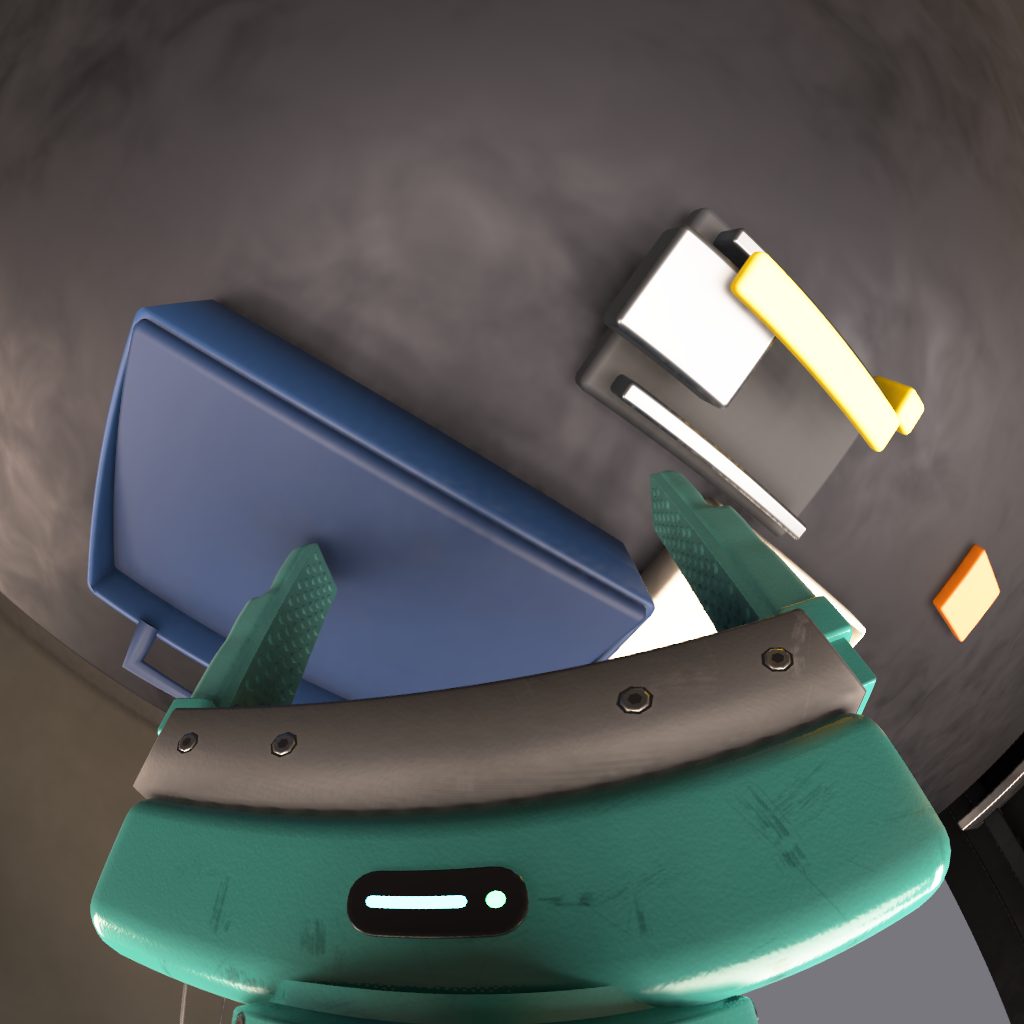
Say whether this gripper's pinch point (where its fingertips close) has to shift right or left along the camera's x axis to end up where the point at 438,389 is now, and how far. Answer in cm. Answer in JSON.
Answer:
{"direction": "left", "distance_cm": 2.0}

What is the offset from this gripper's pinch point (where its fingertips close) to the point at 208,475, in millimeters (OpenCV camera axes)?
(-97, -20, -11)

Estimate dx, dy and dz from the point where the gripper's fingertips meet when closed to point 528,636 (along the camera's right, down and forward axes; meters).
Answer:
(0.015, 0.040, 0.024)

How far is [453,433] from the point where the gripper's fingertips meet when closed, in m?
0.058

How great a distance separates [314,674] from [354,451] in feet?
0.408

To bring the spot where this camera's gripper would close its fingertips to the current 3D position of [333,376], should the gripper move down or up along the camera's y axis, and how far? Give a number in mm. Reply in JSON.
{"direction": "up", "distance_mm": 59}

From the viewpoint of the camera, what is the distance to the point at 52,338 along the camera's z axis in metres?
0.151

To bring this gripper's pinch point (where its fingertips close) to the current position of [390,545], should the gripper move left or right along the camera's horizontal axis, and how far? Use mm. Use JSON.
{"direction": "left", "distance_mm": 31}

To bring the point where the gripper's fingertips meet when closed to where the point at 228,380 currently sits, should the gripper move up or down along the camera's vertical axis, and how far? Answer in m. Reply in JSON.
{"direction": "up", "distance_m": 0.048}

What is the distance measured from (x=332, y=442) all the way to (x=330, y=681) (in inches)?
5.01

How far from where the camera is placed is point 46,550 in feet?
0.665

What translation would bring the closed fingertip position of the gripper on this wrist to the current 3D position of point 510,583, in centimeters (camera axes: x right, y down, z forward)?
(0.9, 1.7, 0.9)

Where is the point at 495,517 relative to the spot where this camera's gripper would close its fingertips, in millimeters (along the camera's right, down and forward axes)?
(4, -6, 1)

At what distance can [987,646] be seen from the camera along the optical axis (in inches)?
12.19

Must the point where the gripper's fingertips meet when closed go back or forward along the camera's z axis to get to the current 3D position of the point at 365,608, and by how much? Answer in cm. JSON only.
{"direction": "forward", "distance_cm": 2.1}

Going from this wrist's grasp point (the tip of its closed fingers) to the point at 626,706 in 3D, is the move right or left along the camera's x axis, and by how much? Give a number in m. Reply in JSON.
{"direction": "right", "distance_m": 0.024}

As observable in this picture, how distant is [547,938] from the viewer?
3.1 centimetres

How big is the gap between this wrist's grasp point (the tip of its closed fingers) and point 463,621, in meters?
0.041

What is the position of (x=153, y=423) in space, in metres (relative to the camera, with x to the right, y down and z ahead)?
(-0.125, -0.031, 0.130)

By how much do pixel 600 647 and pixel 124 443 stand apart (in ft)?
0.661
